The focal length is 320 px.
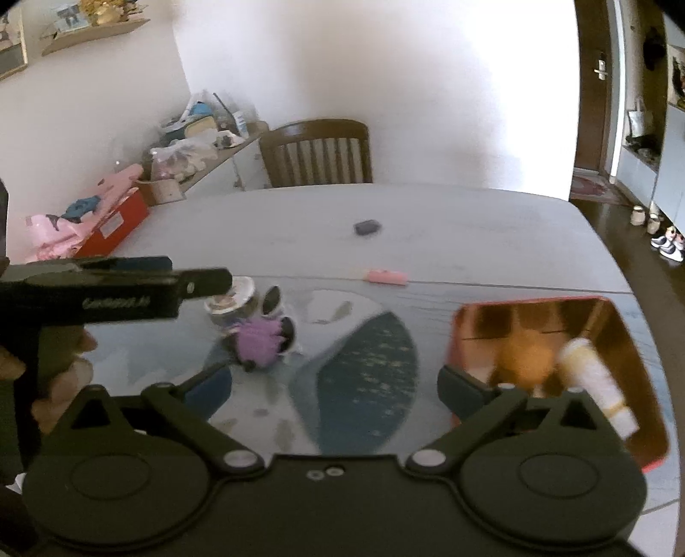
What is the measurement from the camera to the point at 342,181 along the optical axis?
1.236 metres

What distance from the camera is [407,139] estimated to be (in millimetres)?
1103

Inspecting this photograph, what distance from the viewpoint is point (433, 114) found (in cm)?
100.9

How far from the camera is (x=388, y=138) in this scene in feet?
3.676

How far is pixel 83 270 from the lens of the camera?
13.0 centimetres

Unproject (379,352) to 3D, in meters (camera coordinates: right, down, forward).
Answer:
(0.044, 0.062, 0.325)

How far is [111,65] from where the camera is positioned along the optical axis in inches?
26.74

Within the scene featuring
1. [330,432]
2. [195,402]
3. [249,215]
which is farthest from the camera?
[249,215]

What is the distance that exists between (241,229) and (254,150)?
2.317ft

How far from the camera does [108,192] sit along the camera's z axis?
64.3 centimetres

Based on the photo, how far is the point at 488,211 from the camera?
0.486m

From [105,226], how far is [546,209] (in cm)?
97.2

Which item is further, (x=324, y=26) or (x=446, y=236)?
(x=324, y=26)

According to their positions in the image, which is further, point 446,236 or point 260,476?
point 446,236

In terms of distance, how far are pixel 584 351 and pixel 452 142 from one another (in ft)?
3.544

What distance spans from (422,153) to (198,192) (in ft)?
2.726

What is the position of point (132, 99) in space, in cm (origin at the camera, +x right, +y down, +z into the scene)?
(-74.5, -70.2, 81.6)

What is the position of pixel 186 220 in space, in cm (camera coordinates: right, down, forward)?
(-35.1, -16.8, 67.3)

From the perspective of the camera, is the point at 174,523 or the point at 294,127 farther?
the point at 294,127

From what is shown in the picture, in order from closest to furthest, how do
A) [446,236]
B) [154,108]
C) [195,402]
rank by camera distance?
[195,402], [446,236], [154,108]

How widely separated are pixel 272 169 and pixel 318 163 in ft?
0.632

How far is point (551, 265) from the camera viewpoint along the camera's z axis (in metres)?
0.368

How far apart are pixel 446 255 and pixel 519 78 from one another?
95.2 cm
